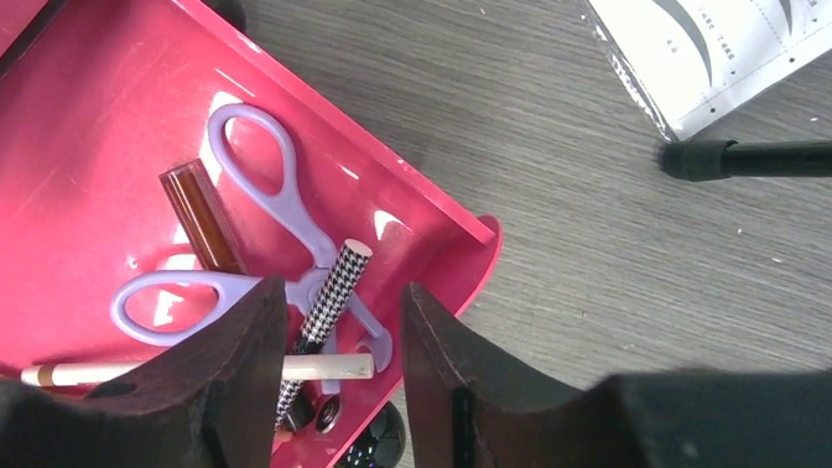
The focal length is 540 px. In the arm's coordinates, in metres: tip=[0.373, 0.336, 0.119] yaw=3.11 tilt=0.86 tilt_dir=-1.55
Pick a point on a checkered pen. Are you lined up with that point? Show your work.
Checkered pen: pixel (352, 260)
Going straight down, the gripper lands at: (346, 284)
Error right in the image ≈ 0.003 m
Error up in the image ≈ 0.008 m
Image right, in the arm's axes = (cos(yaw), sin(yaw)) = (cos(3.11), sin(3.11)) = (-1.000, 0.032)
Image up, in the arm's axes = (-sin(yaw), cos(yaw)) = (-0.032, -1.000)
Move = error right × image right + error up × image up = 0.003 × (-1.000, 0.032) + 0.008 × (-0.032, -1.000) = (-0.003, -0.008) m
New position = tip + move = (0.373, 0.336) + (-0.003, -0.008) = (0.370, 0.328) m
Length of the move = √((-0.003)² + (-0.008)²) = 0.009 m
Lined up (within 0.02 m)? 0.009 < 0.02, so yes
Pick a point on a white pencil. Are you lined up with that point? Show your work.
White pencil: pixel (308, 368)
Going straight down, the gripper lands at: (346, 284)
Error right in the image ≈ -0.011 m
Error up in the image ≈ -0.025 m
Image right, in the arm's axes = (cos(yaw), sin(yaw)) = (cos(3.11), sin(3.11)) = (-1.000, 0.032)
Image up, in the arm's axes = (-sin(yaw), cos(yaw)) = (-0.032, -1.000)
Move = error right × image right + error up × image up = -0.011 × (-1.000, 0.032) + (-0.025) × (-0.032, -1.000) = (0.012, 0.025) m
New position = tip + move = (0.373, 0.336) + (0.012, 0.025) = (0.385, 0.361) m
Length of the move = √(0.012² + 0.025²) = 0.028 m
Lined up (within 0.02 m)? 0.028 ≥ 0.02, so no
